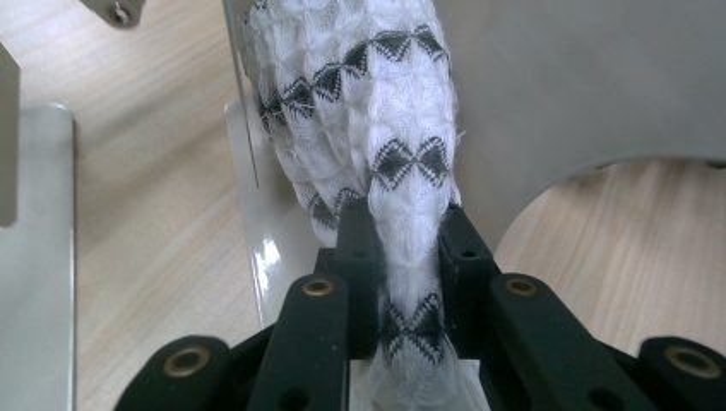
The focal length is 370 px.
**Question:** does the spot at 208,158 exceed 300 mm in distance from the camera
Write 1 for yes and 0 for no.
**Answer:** 0

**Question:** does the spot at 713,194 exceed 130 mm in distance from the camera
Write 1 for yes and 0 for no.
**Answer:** 1

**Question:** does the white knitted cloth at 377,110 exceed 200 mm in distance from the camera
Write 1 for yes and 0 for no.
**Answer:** 0

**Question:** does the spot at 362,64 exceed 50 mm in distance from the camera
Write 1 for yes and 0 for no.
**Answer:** 1

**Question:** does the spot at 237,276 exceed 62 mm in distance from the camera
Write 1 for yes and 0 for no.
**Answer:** 1

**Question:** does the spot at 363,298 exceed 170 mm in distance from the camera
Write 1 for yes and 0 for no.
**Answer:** 0

